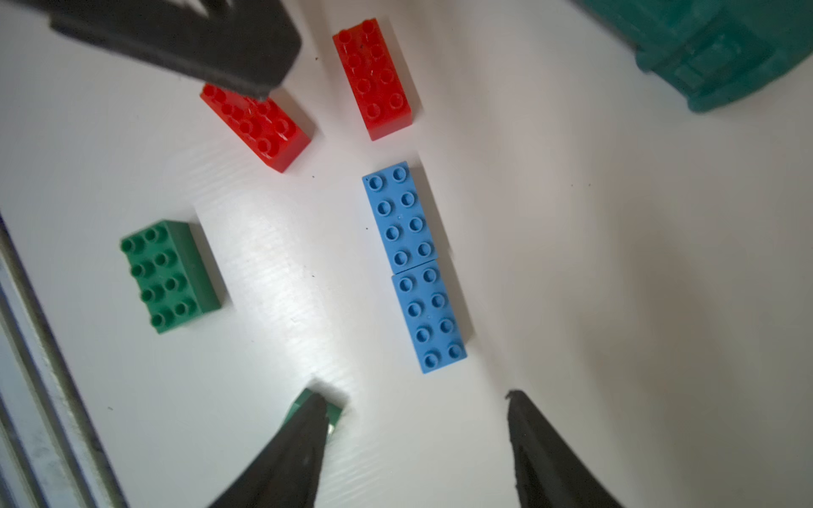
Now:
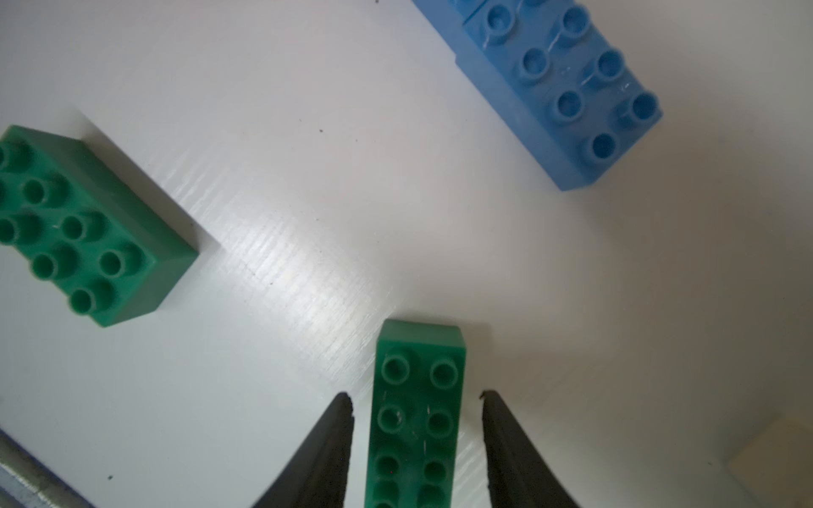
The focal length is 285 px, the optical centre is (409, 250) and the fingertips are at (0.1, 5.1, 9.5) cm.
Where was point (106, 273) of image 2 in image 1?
[175, 312]
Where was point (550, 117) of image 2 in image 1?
[414, 337]
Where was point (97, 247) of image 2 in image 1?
[176, 294]
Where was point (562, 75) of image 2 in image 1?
[427, 318]
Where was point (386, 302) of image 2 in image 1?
[323, 367]
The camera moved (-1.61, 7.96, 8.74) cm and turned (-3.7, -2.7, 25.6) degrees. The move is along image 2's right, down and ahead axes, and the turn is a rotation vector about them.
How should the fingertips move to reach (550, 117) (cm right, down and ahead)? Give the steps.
In image 1: (414, 337)
Lens distortion: small, but non-square pixels can throw off triangulation
Depth ~ 9.1 cm
Right of the camera ~ 4.5 cm
Down from the camera ~ -4.0 cm
From the fingertips = (right, down, depth) - fingertips = (4.5, -4.0, 9.1) - (0.1, 5.1, 9.5) = (4.4, -9.1, -0.4) cm
Between the fingers? no
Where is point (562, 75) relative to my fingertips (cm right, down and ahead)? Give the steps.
In image 1: (427, 318)
Lens distortion: small, but non-square pixels can throw off triangulation
Depth ~ 9.1 cm
Right of the camera ~ 4.8 cm
Down from the camera ~ -5.2 cm
From the fingertips = (right, down, depth) - fingertips = (4.8, -5.2, 9.1) - (0.1, 5.1, 9.5) = (4.7, -10.3, -0.4) cm
Between the fingers? no
